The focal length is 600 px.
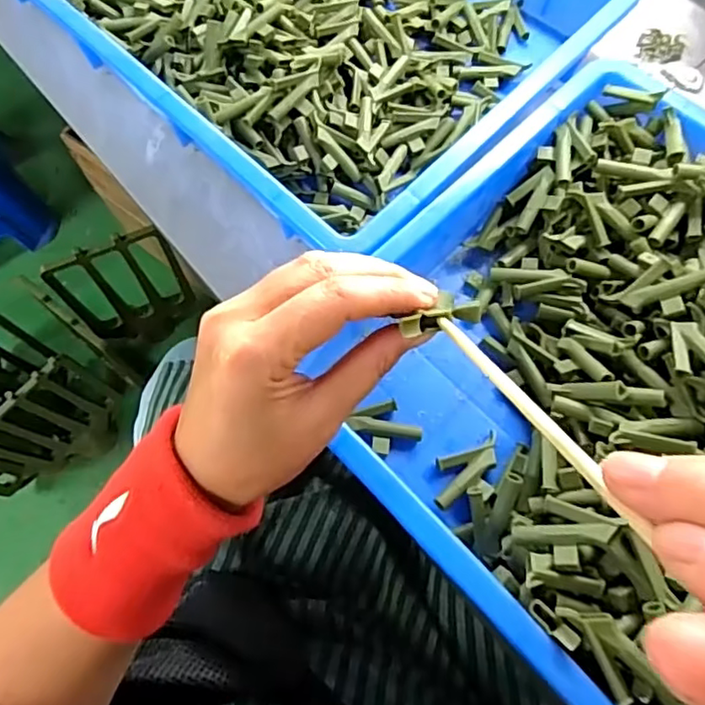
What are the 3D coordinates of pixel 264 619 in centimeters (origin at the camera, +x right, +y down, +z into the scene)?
(-6.9, 19.3, 47.5)

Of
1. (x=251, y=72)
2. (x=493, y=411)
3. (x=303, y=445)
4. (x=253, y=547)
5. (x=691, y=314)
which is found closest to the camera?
(x=303, y=445)

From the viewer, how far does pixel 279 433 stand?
0.823 feet

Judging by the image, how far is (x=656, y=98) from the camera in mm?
456

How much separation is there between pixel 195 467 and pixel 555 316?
0.974 feet

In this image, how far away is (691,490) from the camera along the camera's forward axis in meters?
0.14

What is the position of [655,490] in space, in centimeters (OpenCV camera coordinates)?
(6.6, 2.9, 14.6)

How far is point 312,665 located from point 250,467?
10.29 inches

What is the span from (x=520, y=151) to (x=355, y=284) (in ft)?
0.94

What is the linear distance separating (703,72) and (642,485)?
59.2cm

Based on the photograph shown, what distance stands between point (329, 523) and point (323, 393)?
35.9 centimetres

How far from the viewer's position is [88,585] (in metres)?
0.28

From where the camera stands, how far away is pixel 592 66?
466 millimetres

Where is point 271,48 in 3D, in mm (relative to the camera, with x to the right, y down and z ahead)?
(-73, -271, 498)

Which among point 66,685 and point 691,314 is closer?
point 66,685

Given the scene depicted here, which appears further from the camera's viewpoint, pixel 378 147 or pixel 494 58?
pixel 494 58

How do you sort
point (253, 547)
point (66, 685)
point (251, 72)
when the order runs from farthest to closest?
point (253, 547)
point (251, 72)
point (66, 685)

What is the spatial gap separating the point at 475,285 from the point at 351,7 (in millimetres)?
281

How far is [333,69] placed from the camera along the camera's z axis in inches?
19.60

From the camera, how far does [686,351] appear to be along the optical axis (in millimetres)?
391

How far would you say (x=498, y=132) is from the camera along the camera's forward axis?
0.44m

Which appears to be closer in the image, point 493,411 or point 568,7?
point 493,411

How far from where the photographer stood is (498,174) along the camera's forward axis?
0.45m
